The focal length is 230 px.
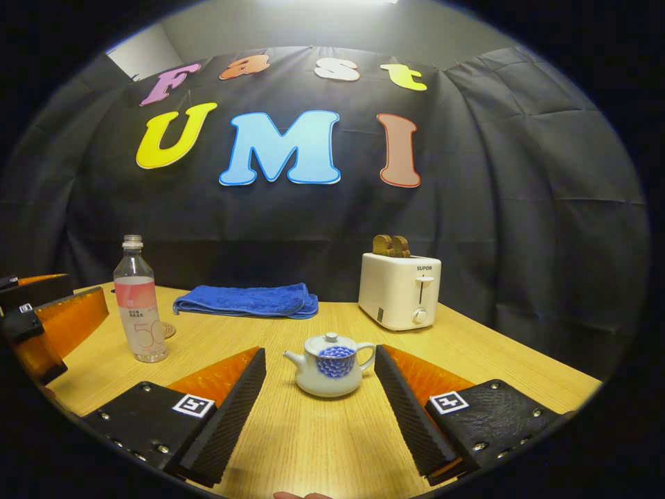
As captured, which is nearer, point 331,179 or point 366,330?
point 366,330

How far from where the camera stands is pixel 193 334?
0.327 m

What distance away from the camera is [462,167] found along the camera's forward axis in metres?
0.657

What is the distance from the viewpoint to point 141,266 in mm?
203

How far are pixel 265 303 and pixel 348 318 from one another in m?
0.201

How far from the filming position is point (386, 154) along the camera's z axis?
2.154 feet

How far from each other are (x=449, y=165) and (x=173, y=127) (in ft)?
3.345

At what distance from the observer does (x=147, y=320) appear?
19.6cm

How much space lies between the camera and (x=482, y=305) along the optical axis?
0.589m

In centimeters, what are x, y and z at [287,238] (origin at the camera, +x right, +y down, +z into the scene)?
(-12.7, -3.7, 61.5)

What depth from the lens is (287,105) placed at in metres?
0.604

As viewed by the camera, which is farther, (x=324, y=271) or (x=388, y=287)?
(x=324, y=271)

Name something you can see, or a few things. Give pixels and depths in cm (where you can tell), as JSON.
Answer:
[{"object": "white toaster", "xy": [400, 290], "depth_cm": 40.9}, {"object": "folded blue towel", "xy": [247, 299], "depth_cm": 49.5}, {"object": "coaster", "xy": [170, 329], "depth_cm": 31.2}, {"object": "wooden counter", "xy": [303, 443]}]

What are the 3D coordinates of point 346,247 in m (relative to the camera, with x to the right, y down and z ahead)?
(0.041, -0.006, 0.642)

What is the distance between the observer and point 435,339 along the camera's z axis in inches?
14.51

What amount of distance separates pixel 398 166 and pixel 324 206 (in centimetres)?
29.9

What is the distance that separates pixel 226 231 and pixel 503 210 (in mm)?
870

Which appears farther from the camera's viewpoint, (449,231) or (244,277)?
(449,231)
